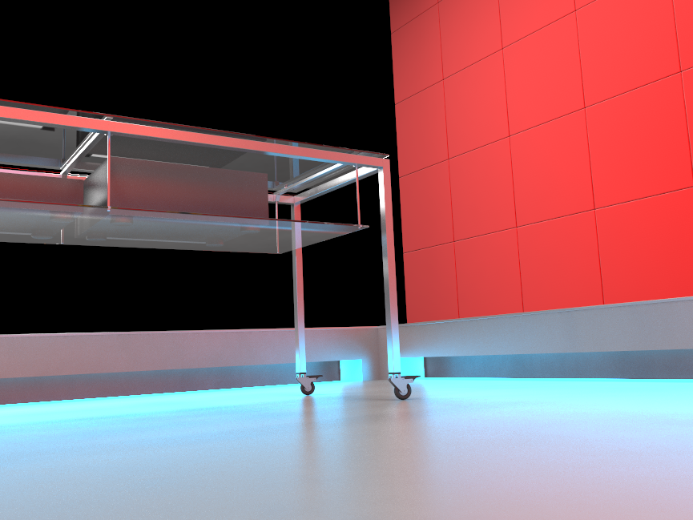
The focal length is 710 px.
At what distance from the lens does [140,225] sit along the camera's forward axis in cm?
180

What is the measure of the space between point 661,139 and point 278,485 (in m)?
2.82

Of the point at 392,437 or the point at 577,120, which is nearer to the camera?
the point at 392,437

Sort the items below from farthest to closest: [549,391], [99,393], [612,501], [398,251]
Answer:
1. [398,251]
2. [99,393]
3. [549,391]
4. [612,501]

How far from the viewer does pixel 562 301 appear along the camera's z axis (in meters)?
3.49

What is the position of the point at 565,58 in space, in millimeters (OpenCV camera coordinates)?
(1091, -1003, 3514)

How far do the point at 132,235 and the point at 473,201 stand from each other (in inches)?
97.9

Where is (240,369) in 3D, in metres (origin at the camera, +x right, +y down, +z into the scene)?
(-0.48, 0.50, 3.22)

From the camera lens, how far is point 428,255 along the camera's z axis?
14.3 ft

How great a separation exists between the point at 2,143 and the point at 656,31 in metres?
2.68

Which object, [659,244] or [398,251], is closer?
[659,244]

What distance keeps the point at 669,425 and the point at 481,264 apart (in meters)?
2.88

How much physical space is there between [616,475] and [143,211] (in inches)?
47.8

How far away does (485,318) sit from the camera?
280 centimetres

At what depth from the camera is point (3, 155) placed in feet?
6.11

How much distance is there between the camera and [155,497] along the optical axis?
721 millimetres

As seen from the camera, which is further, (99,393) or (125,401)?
(99,393)

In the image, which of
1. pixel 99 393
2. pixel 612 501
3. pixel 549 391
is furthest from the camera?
pixel 99 393

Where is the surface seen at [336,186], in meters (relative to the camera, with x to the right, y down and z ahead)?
(-0.03, -0.23, 2.22)

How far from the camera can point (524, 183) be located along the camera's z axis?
3.72 meters

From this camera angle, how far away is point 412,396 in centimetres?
208

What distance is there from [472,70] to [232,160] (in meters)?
2.46

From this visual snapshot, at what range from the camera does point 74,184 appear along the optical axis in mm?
1691
